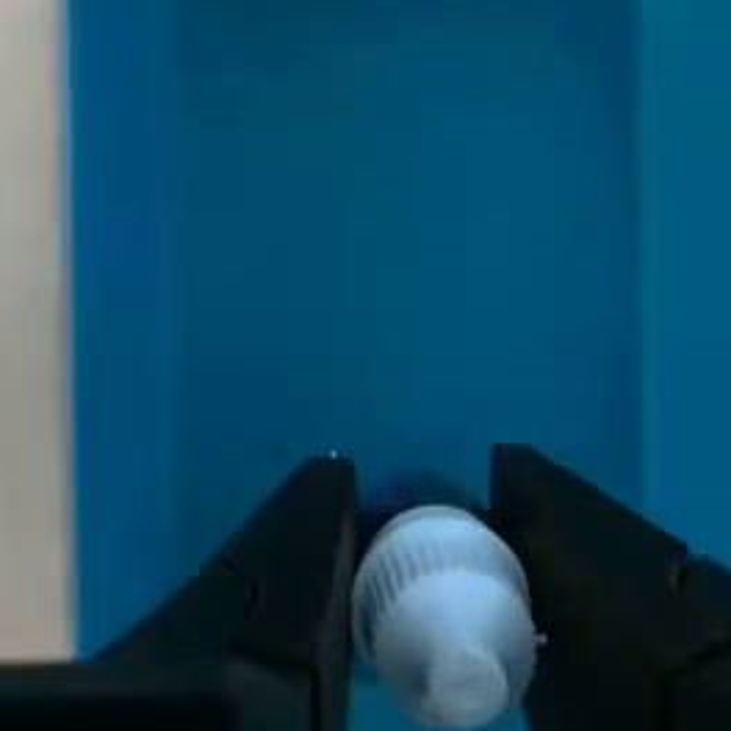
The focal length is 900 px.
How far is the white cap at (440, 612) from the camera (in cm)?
8.4
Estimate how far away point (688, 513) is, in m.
0.204
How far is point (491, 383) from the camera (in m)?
0.198
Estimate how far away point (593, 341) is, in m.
0.202
